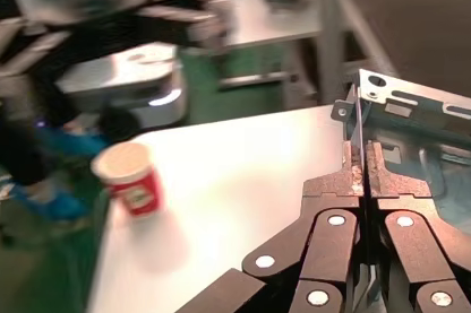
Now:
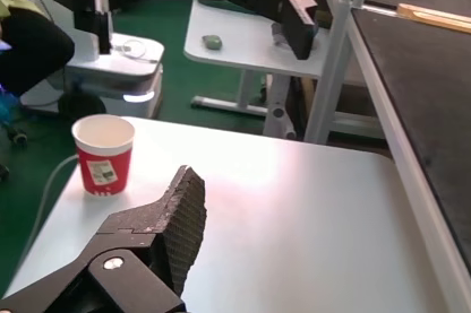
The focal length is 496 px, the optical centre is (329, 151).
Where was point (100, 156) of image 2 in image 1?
[128, 183]
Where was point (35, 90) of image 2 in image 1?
[75, 120]
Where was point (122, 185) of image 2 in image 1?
[160, 200]
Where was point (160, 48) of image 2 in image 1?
[170, 45]
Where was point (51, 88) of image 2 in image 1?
[87, 114]
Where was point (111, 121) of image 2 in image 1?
[128, 149]
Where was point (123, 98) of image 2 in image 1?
[151, 105]
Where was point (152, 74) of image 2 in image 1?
[170, 73]
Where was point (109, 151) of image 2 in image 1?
[135, 177]
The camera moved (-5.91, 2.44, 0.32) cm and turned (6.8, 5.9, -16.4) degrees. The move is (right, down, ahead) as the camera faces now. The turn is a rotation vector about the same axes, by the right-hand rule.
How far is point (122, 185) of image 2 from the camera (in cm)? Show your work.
Same point in image 1: (160, 200)
Lens distortion: small
With the camera's turn undone = (160, 200) rotated by (-6.8, -5.9, 16.4) degrees = (82, 202)
Shift in x = 82 - 122 = -40 px
Pixels from centre = 82 - 329 = -247 px
Depth = (focal length × move right - pixels from centre × move ahead) / shift = (496 × (-5.91) - (-247) × 0.32) / (-40) = (-2931.36 - (-79.04)) / (-40) = -2852.32 / (-40) = 71.3 cm
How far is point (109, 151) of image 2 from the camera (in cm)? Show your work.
Same point in image 1: (135, 177)
Lens distortion: small
With the camera's turn undone = (135, 177) rotated by (-6.8, -5.9, 16.4) degrees = (64, 172)
Shift in x = 64 - 109 = -45 px
Pixels from centre = 64 - 329 = -265 px
Depth = (focal length × move right - pixels from centre × move ahead) / shift = (496 × (-5.91) - (-265) × 0.32) / (-45) = (-2931.36 - (-84.8)) / (-45) = -2846.56 / (-45) = 63.3 cm
